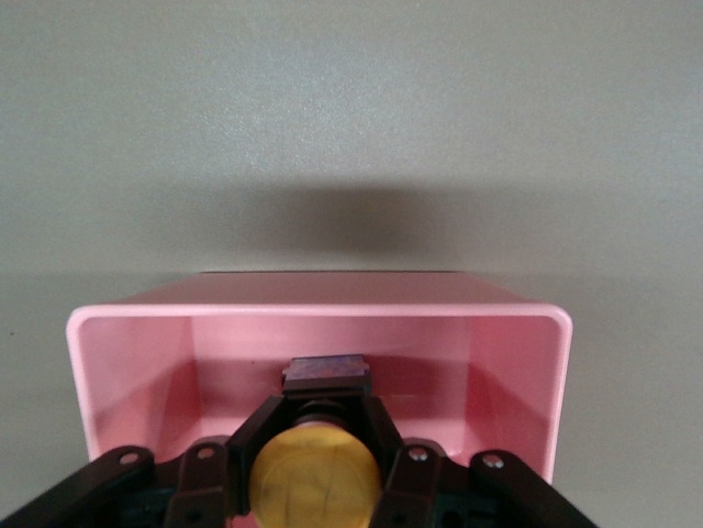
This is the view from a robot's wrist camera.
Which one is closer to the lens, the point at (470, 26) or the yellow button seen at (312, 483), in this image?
yellow button seen at (312, 483)
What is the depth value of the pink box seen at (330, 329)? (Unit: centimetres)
19
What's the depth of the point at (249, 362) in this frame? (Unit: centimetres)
20
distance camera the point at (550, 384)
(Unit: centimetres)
13
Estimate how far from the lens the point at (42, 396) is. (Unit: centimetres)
20
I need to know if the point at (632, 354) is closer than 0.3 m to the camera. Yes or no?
Yes
